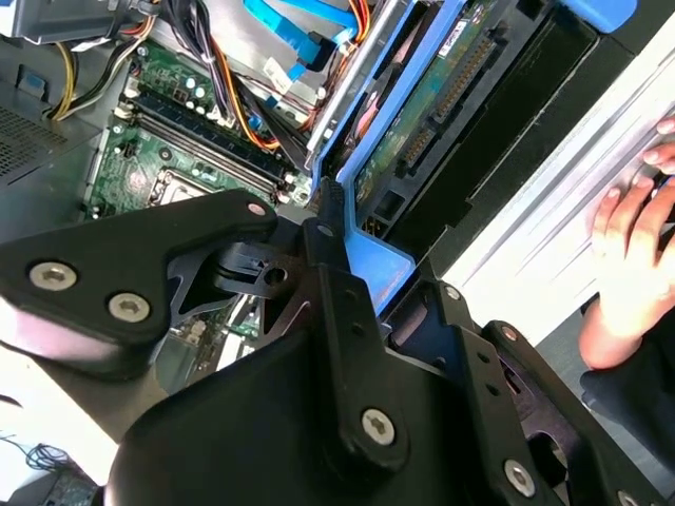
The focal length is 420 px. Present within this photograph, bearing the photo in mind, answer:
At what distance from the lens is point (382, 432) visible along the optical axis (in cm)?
6.5

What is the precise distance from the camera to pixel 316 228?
0.386 ft

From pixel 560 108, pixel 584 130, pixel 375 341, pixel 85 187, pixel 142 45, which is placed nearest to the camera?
pixel 375 341

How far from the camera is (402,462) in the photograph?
6.3 cm

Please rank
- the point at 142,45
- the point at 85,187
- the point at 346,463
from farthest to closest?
the point at 85,187, the point at 142,45, the point at 346,463

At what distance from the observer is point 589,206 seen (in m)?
0.411

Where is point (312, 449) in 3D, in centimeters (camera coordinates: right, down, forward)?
(-0.4, 3.1, 6.4)

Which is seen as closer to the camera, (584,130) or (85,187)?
(584,130)

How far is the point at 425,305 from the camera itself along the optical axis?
126mm

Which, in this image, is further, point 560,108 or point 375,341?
point 560,108

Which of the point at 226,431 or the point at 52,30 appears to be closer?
the point at 226,431

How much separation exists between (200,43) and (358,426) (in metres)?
0.282

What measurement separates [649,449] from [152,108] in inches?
28.84

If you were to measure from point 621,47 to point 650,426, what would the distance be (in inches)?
22.56

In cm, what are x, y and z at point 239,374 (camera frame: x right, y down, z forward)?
(-1.6, 2.1, 7.0)

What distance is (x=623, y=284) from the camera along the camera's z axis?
402 millimetres

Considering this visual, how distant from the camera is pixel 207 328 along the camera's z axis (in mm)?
460

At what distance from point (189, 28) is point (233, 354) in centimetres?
32.0

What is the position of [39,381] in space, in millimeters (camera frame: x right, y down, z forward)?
(-46, 20, 63)

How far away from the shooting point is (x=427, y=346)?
0.113 meters

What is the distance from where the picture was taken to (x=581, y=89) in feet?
0.624

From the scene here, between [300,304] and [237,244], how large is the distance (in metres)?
0.022

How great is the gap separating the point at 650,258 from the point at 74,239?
0.439m
